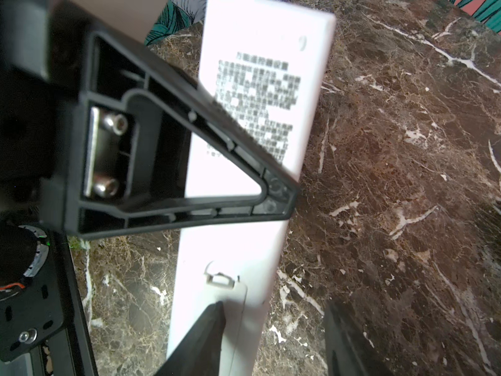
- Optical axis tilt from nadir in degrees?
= 24
